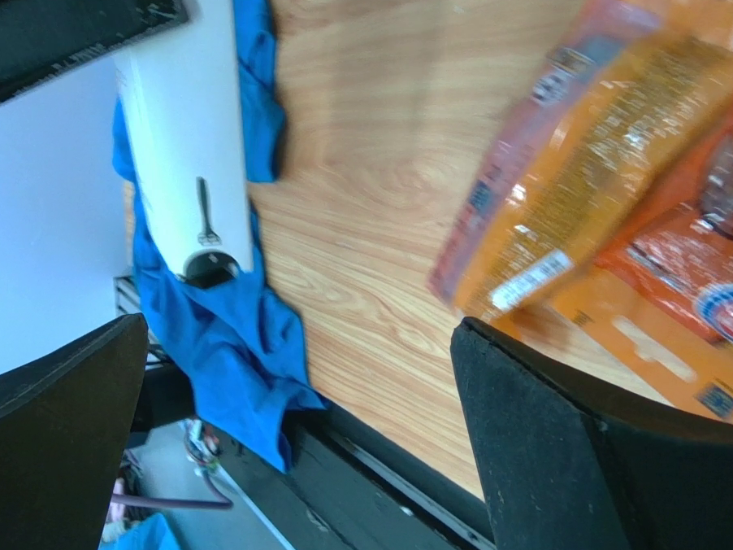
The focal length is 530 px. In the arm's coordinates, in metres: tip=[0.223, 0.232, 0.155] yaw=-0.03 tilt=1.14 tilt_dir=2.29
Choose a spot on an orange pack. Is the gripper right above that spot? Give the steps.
Orange pack: pixel (660, 93)
Going straight down, the gripper lands at: (518, 284)
Error right in the picture ≈ 0.040 m
Error up in the picture ≈ 0.068 m
Picture right, in the arm's axes = (cos(yaw), sin(yaw)) = (cos(-0.03), sin(-0.03)) = (1.000, -0.030)
Picture up, in the arm's axes = (-sin(yaw), cos(yaw)) = (0.030, 1.000)
Move = error right · picture right + error up · picture up = 0.040 · (1.000, -0.030) + 0.068 · (0.030, 1.000) = (0.042, 0.067) m
Target = tip + move = (0.223, 0.232) + (0.042, 0.067) = (0.265, 0.299) m
Length of the move = √(0.042² + 0.067²) = 0.079 m
Lined up (within 0.02 m)? 0.079 ≥ 0.02, so no
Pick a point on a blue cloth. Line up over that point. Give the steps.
Blue cloth: pixel (227, 327)
Going straight down, the gripper lands at: (518, 284)
Error right in the picture ≈ -0.307 m
Error up in the picture ≈ -0.090 m
Picture right, in the arm's axes = (cos(yaw), sin(yaw)) = (cos(-0.03), sin(-0.03)) = (1.000, -0.030)
Picture up, in the arm's axes = (-sin(yaw), cos(yaw)) = (0.030, 1.000)
Move = error right · picture right + error up · picture up = -0.307 · (1.000, -0.030) + (-0.090) · (0.030, 1.000) = (-0.310, -0.081) m
Target = tip + move = (0.223, 0.232) + (-0.310, -0.081) = (-0.087, 0.151) m
Length of the move = √((-0.310)² + (-0.081)²) = 0.320 m
Lined up before moving (within 0.02 m)? 0.320 ≥ 0.02, so no
